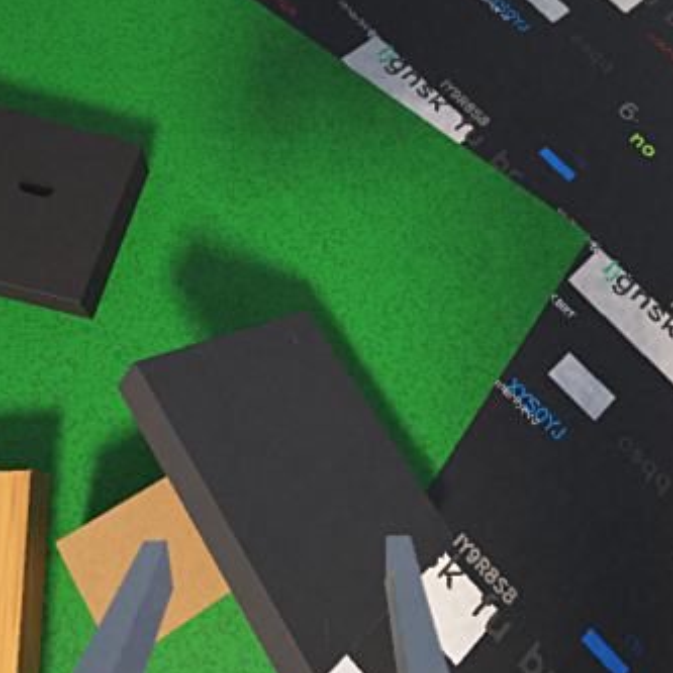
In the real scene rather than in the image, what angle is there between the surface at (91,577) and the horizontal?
0°

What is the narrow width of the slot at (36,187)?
0.9 cm

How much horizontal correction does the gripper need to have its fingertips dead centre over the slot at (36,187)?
21.1 cm

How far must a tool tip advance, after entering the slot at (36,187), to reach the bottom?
0.6 cm

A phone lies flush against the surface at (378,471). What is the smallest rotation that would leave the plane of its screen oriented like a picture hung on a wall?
58°

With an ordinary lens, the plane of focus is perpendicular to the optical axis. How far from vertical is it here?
70°

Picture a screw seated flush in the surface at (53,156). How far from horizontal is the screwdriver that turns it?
90°

